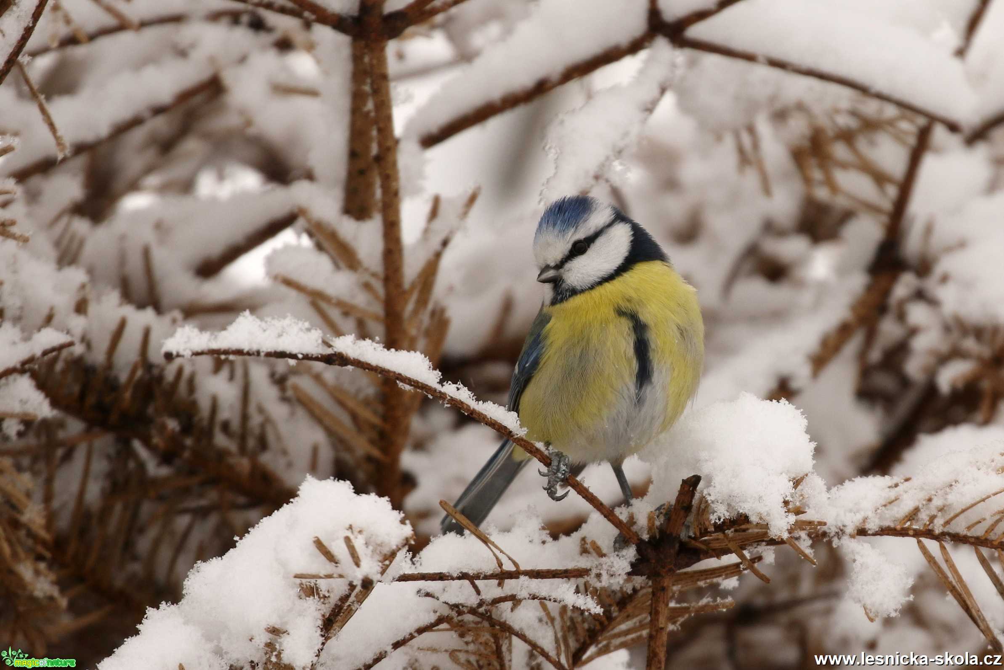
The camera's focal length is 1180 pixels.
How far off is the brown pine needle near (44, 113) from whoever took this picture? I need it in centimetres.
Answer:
The camera is 27.5 centimetres from the brown pine needle near (44, 113).
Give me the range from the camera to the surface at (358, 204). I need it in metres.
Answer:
0.356 metres from the camera.
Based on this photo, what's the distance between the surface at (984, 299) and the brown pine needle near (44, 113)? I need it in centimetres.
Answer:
It's about 30.6 centimetres.
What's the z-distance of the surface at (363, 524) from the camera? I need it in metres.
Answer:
I'd estimate 0.237 metres.
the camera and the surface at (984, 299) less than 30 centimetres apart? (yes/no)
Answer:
No
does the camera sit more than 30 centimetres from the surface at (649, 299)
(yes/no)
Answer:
Yes
